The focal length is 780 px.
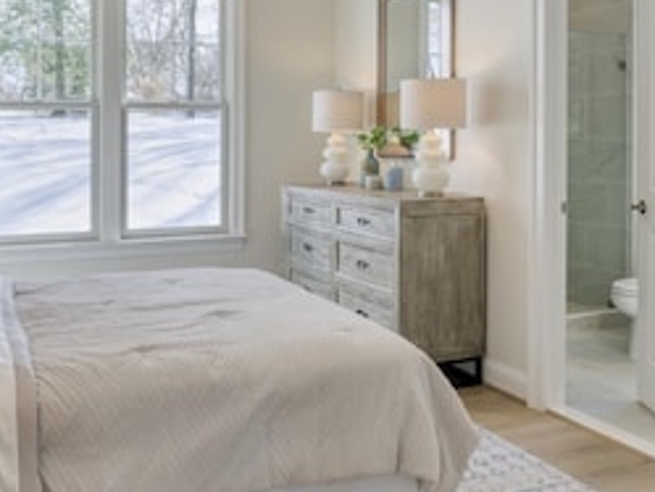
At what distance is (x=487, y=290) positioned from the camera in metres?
3.89

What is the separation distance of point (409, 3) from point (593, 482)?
259 cm

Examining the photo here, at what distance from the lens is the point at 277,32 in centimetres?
491

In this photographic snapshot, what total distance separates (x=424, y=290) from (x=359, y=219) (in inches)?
19.5

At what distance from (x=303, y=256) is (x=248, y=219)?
0.62 metres

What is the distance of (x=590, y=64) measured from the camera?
16.2 ft

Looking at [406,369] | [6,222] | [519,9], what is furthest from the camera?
[6,222]

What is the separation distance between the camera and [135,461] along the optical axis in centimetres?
197

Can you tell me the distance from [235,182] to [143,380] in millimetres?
3016

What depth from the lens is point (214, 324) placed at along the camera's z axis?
95.4 inches

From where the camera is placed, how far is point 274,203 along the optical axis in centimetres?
507

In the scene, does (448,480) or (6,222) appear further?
(6,222)

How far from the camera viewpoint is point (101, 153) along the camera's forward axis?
15.0 ft

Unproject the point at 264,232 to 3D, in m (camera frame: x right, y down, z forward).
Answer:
(-0.43, -0.10, 5.06)

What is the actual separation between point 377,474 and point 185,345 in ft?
2.10

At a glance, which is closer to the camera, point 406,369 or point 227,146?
point 406,369

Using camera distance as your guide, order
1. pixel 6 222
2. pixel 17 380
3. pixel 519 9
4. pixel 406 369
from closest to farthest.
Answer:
pixel 17 380 → pixel 406 369 → pixel 519 9 → pixel 6 222

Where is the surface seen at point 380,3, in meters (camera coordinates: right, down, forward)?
(0.31, -1.46, 4.56)

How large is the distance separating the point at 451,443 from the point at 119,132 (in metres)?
2.99

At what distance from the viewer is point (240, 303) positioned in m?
2.69

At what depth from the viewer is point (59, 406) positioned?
1903 millimetres

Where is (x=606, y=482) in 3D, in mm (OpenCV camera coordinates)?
(940, 788, 2961)

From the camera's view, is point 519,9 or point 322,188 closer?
point 519,9
